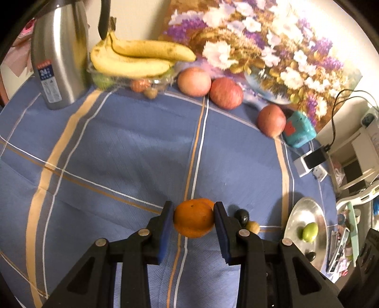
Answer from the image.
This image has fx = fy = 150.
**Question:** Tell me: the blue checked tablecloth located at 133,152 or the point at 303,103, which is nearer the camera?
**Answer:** Closer: the blue checked tablecloth located at 133,152

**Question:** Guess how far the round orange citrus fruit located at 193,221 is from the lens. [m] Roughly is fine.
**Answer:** Its depth is about 0.10 m.

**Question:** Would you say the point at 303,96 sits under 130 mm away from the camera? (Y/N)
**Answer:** N

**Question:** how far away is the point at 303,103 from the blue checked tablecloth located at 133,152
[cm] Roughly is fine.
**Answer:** Somewhere around 47 cm.

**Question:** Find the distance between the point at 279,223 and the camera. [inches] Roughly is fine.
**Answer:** The depth is 9 in.

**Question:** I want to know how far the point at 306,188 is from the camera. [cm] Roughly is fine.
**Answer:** That's 31 cm.

